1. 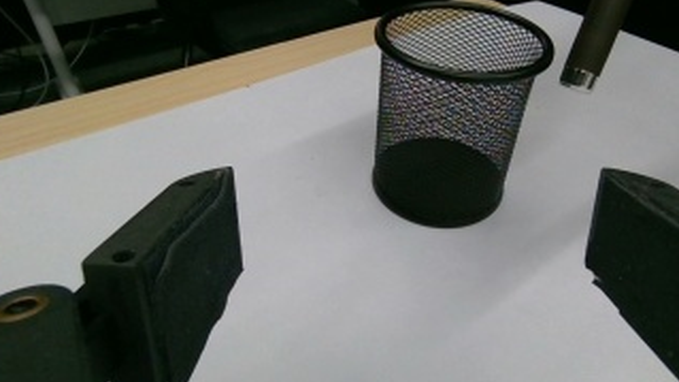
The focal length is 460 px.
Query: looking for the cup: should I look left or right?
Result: right
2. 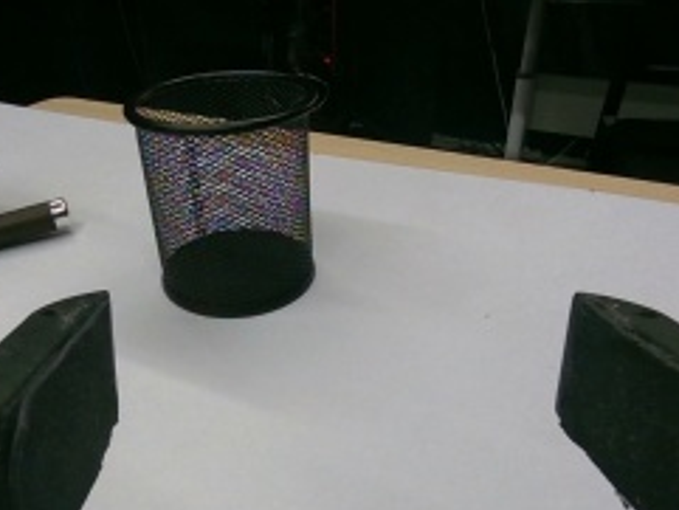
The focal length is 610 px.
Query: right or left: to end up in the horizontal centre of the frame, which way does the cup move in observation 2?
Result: right
